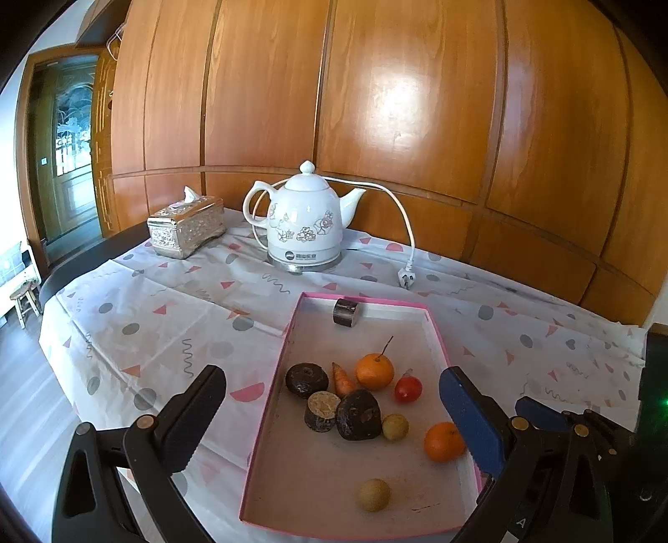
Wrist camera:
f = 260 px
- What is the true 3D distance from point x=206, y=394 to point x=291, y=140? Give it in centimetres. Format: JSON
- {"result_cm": 60.7}
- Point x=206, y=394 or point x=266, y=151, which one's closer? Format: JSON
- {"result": "point x=206, y=394"}
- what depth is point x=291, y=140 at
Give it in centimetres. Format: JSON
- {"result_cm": 53.6}
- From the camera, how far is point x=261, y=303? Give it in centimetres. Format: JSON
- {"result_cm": 37.9}
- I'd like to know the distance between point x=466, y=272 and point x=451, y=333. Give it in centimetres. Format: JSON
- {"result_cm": 22.8}
